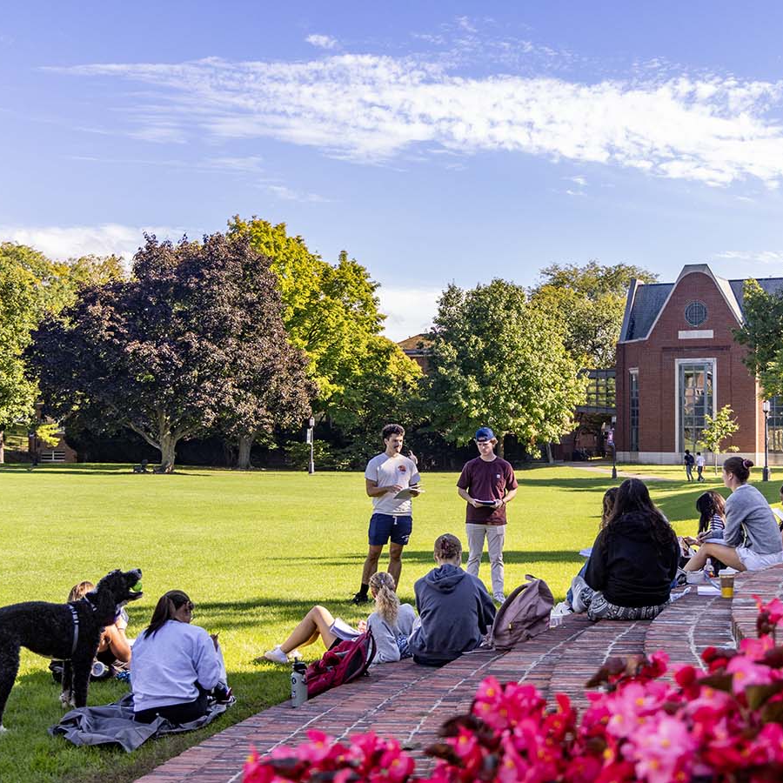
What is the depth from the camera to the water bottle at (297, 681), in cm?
693.8
